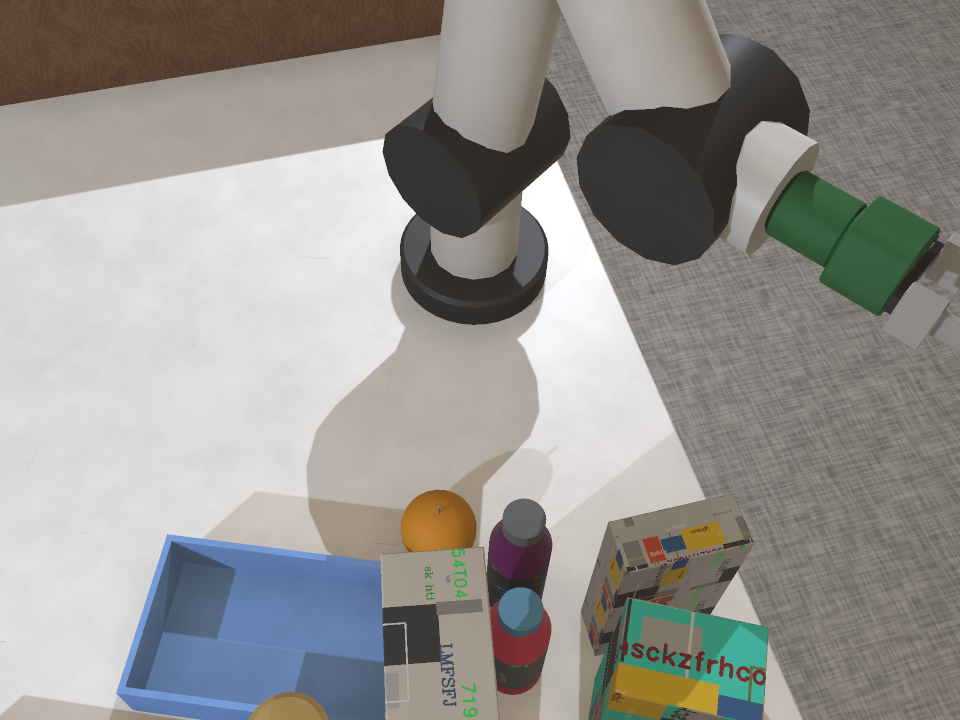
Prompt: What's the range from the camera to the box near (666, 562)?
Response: 63.9 cm

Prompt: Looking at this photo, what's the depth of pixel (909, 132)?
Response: 196.3 cm

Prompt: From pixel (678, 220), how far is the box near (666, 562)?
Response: 21.8 cm

